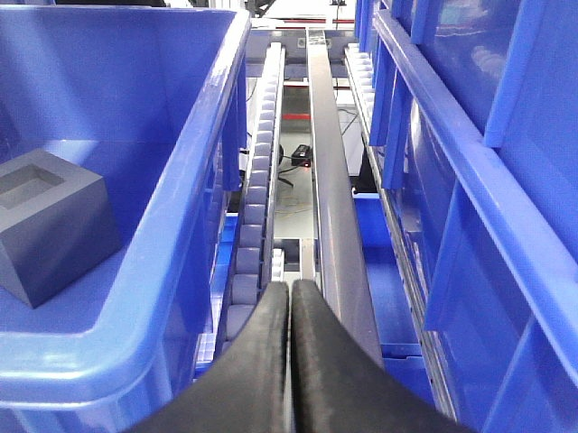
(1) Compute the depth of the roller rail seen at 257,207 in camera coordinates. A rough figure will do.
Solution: 50 centimeters
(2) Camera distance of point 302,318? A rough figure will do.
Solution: 10 centimeters
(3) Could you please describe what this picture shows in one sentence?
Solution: A dark gripper points down between blue plastic bins, with metal rails and strips of grey rollers running between them and a dark grey block sitting in the bin on the left.
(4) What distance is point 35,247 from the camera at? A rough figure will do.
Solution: 34 centimeters
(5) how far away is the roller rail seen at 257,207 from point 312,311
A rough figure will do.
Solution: 41 centimeters
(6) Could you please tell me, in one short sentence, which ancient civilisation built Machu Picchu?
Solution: Machu Picchu was built by the Inca civilisation in the fifteenth century.
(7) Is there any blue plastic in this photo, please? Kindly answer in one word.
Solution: Yes
